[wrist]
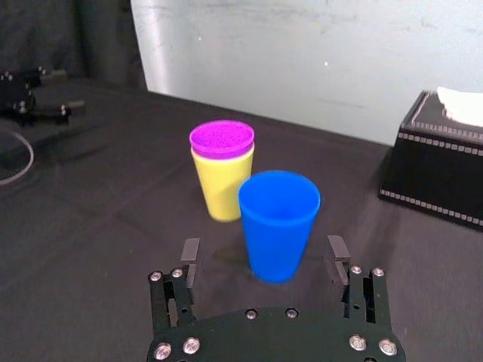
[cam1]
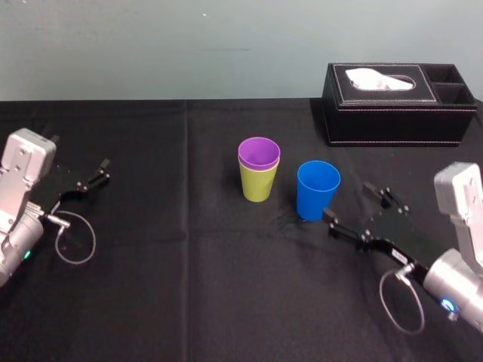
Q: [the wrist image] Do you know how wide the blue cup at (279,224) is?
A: ~5.4 cm
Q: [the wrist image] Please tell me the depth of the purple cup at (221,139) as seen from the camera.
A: ~31.6 cm
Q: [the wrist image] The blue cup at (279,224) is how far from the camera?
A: ~20.5 cm
